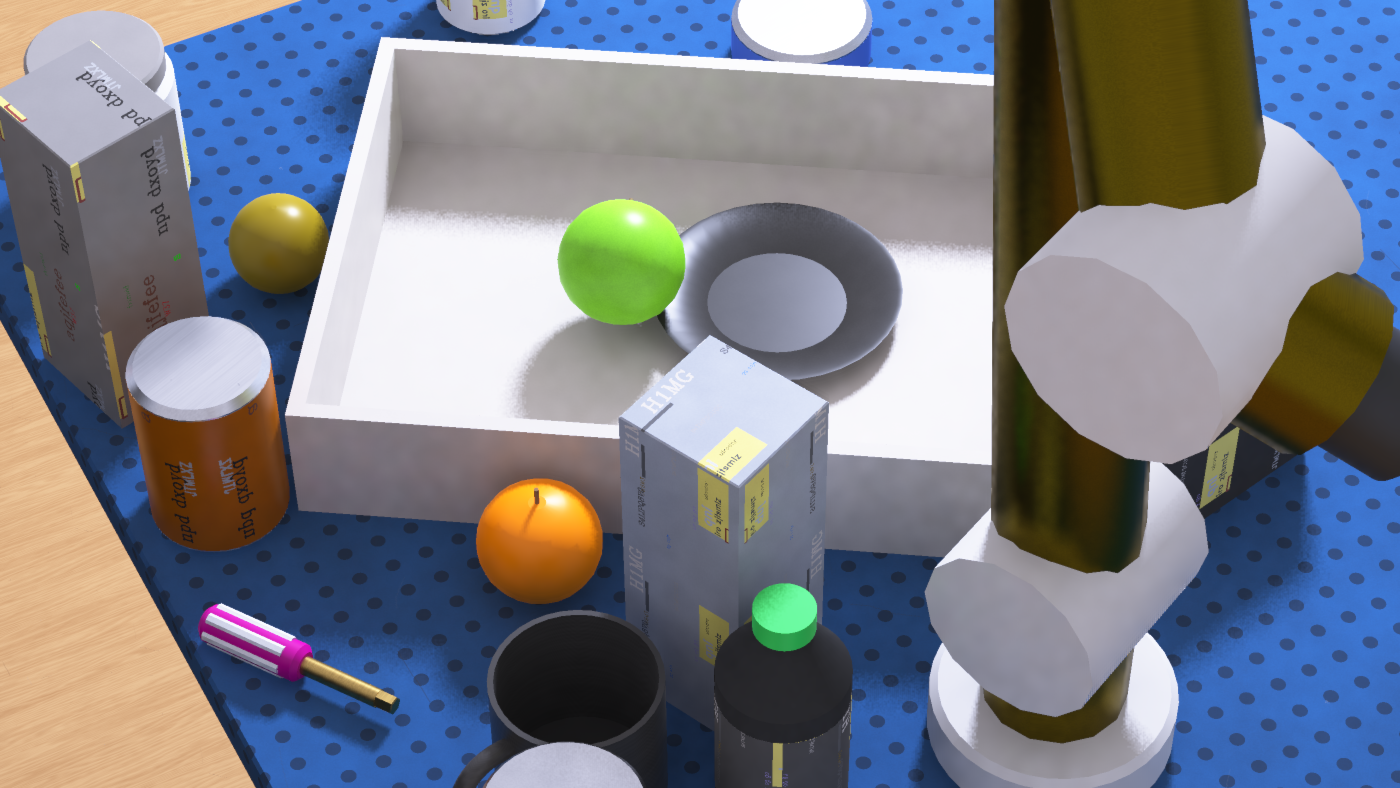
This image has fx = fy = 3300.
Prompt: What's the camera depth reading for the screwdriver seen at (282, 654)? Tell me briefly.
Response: Looks like 1.67m.

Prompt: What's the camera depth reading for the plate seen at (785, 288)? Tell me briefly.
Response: Looks like 1.87m.

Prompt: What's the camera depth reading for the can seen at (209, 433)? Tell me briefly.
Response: Looks like 1.67m.

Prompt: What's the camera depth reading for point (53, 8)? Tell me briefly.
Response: Looks like 3.43m.

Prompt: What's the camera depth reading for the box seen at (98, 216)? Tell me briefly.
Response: Looks like 1.70m.

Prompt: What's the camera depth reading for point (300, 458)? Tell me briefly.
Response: Looks like 1.73m.

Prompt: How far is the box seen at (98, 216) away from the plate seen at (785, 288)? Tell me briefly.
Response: Best guess: 0.40m.

